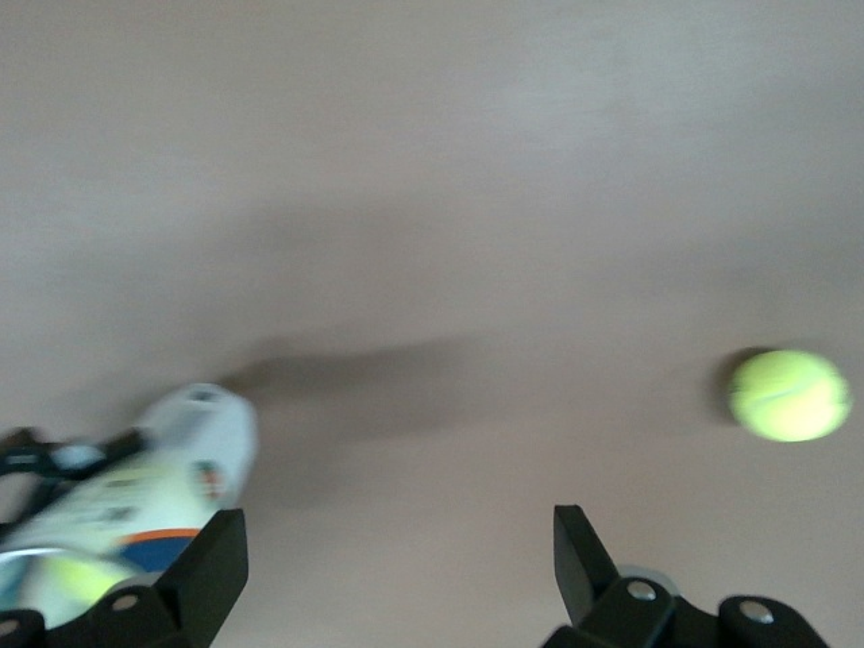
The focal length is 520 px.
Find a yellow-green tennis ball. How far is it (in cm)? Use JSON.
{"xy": [787, 394], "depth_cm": 37.1}
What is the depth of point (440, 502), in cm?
45.5
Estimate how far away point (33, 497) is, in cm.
27.7
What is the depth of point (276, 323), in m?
0.41
